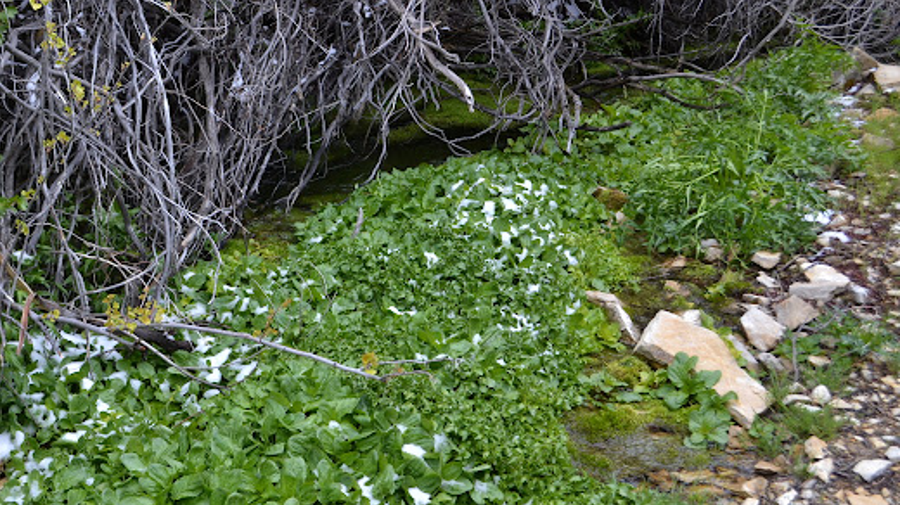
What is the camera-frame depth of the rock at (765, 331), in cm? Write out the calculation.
Edge pixels: (741, 315), (778, 344)
Actual size across the view ~ 18.0 cm
Size in pixels = sqrt((778 - 741)**2 + (344 - 315)**2) = 47 px
Focal length ~ 930 px
Distance from the camera = focal length * actual size / size in pixels = 930 * 18.0 / 47 = 356.2 cm
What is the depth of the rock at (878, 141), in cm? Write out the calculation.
Edge pixels: (861, 137), (896, 145)
Actual size across the view ~ 17.8 cm
Size in pixels = sqrt((896 - 861)**2 + (145 - 137)**2) = 36 px
Distance from the camera = focal length * actual size / size in pixels = 930 * 17.8 / 36 = 459.8 cm
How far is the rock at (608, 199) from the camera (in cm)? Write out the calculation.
Edge pixels: (595, 188), (623, 207)
Actual size across the view ~ 16.5 cm
Size in pixels = sqrt((623 - 595)**2 + (207 - 188)**2) = 34 px
Distance from the camera = focal length * actual size / size in pixels = 930 * 16.5 / 34 = 451.3 cm
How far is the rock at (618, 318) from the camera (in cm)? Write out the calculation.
Edge pixels: (587, 290), (638, 340)
Actual size across the view ~ 28.7 cm
Size in pixels = sqrt((638 - 587)**2 + (340 - 290)**2) = 71 px
Distance from the camera = focal length * actual size / size in pixels = 930 * 28.7 / 71 = 375.9 cm
